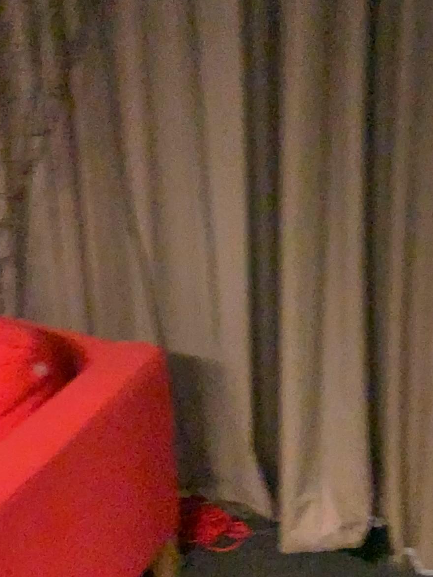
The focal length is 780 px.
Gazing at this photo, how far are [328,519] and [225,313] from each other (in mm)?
592

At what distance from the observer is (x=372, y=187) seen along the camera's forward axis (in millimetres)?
1648

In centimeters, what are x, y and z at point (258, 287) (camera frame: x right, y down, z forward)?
(10, 0, 186)

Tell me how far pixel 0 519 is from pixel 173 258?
752 millimetres

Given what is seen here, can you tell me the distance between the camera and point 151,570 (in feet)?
6.35

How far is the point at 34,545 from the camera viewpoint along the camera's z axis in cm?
141

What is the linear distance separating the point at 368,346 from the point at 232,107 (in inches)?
25.5

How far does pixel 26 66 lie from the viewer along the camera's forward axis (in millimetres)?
1720

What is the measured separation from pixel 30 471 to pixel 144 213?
0.70 metres

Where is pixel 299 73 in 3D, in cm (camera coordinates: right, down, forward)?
(16, -42, 152)

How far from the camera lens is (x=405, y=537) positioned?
191 centimetres

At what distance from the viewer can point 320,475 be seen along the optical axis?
6.31 feet

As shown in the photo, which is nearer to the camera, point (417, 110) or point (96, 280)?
point (417, 110)

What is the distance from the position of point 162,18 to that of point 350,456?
112 cm

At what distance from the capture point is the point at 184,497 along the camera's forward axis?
7.00 ft

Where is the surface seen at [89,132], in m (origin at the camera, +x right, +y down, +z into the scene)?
(-0.29, -0.35, 1.77)

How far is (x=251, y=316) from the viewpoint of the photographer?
1890 millimetres

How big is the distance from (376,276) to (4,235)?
0.91m

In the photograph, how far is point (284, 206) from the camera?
5.34 ft
